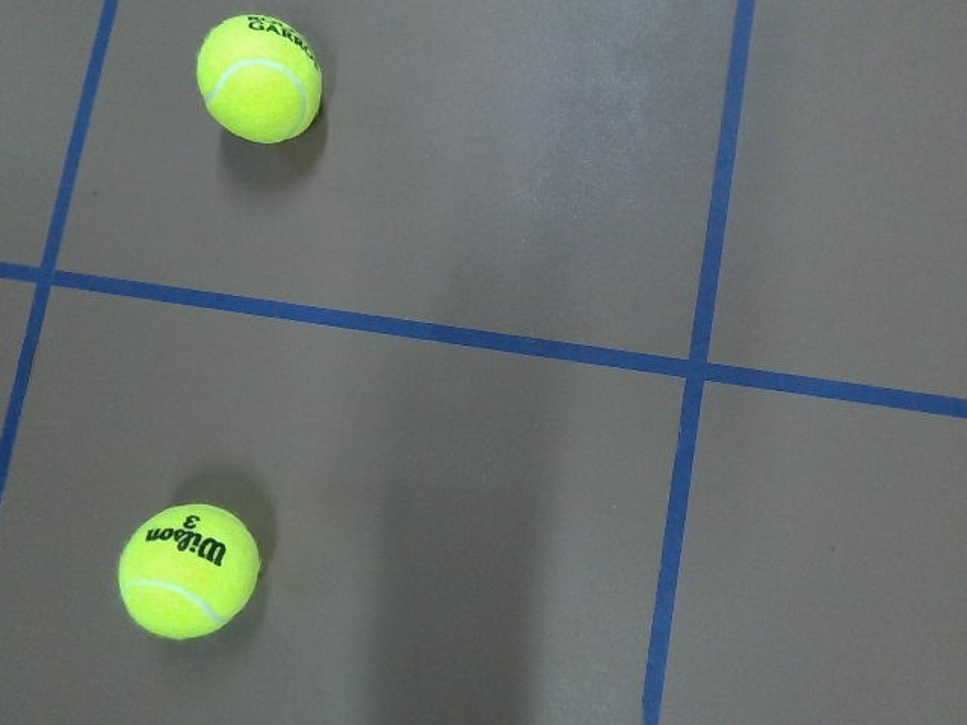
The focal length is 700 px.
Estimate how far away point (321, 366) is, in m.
0.41
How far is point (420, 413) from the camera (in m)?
0.41
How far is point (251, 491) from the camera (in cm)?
41.1
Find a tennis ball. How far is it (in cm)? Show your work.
Position in the image: (189, 562)
Edges: (142, 525), (233, 616)
Size in pixels = √((233 − 142)² + (616 − 525)²) = 129 px
Actual size ≈ 6.6 cm
Distance from the camera = focal length × actual size ÷ size in pixels = 700 × 6.6 ÷ 129 = 35.8 cm
